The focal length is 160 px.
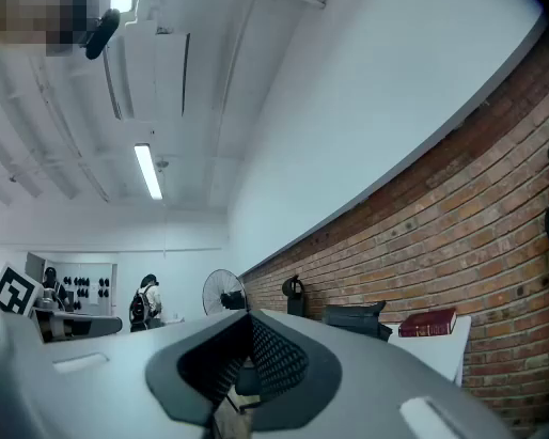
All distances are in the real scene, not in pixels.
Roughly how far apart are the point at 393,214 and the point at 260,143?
1586 millimetres

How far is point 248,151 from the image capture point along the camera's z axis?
2.24 meters

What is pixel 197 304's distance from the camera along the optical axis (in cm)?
256.5

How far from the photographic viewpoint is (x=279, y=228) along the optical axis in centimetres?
147.6

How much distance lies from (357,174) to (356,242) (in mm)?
405

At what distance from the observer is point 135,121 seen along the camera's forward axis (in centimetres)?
139.7

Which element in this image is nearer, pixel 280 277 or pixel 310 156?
pixel 310 156

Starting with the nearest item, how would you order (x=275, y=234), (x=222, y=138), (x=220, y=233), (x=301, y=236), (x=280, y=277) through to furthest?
(x=301, y=236)
(x=275, y=234)
(x=280, y=277)
(x=222, y=138)
(x=220, y=233)

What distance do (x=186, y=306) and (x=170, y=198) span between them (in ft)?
7.17

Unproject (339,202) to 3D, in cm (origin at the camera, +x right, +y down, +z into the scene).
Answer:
(35.7, -9.6, 87.5)

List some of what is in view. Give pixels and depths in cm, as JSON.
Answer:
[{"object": "bag", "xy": [355, 319], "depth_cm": 52.1}]

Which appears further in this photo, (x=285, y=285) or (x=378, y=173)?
(x=285, y=285)

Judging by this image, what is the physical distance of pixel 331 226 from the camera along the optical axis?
1115 mm

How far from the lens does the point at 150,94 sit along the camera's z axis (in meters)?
1.22

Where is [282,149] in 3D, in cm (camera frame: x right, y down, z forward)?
(7.8, -61.8, 136.9)

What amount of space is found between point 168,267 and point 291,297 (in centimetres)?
263.2

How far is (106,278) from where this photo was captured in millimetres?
2010

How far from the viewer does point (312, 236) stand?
129.6 centimetres
